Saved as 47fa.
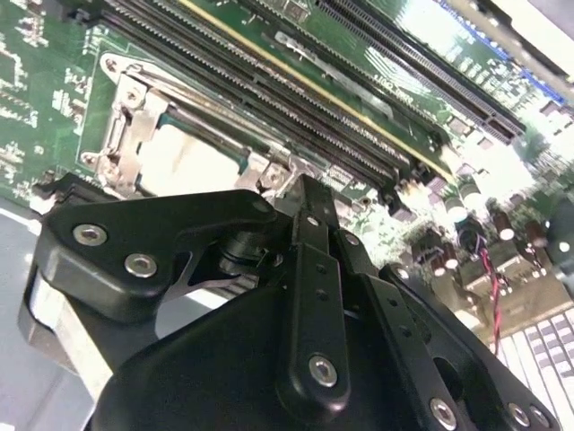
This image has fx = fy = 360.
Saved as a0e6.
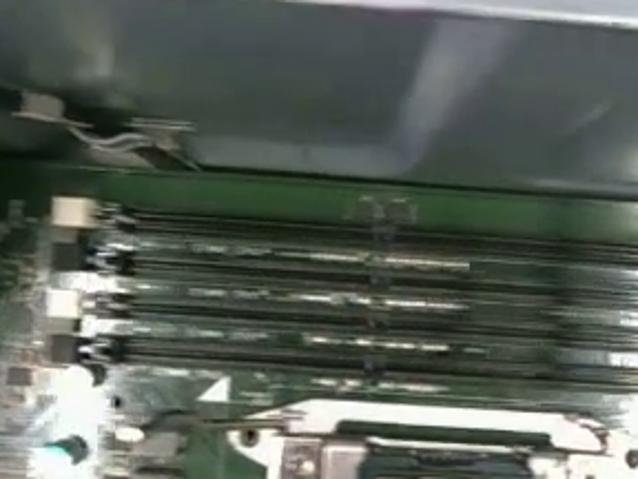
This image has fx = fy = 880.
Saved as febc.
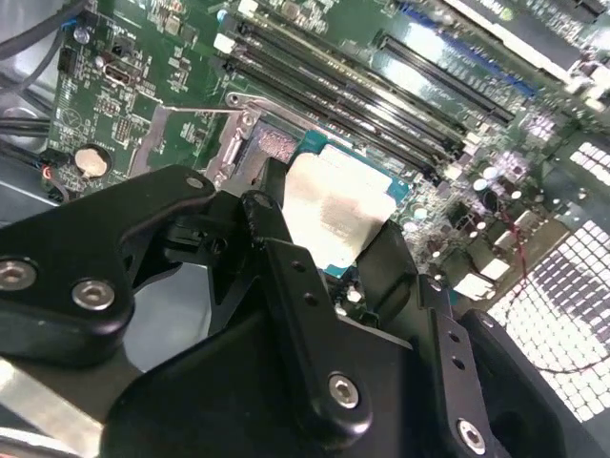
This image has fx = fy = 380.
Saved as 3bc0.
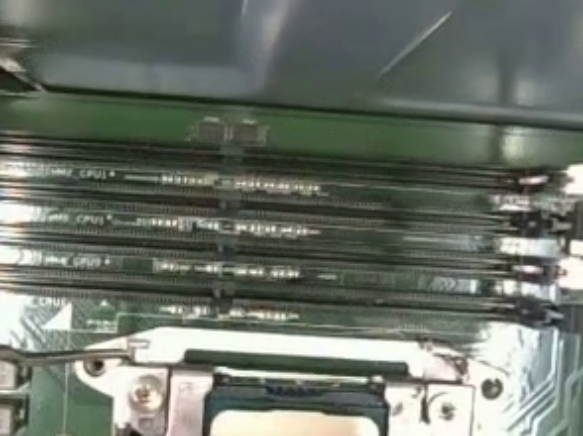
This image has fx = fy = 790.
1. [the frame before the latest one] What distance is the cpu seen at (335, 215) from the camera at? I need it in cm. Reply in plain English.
I'd estimate 14.3 cm.
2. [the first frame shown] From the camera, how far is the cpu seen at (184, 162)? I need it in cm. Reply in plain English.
Roughly 16.5 cm from the viewpoint.
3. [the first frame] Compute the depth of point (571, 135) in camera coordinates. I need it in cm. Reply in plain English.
Somewhere near 13.9 cm.
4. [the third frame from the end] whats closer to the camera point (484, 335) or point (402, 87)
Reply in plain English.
Point (402, 87) is closest.
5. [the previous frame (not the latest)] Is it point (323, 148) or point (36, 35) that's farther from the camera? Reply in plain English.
Point (36, 35).
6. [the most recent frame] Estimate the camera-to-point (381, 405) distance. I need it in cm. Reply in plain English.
About 18.3 cm from the camera.
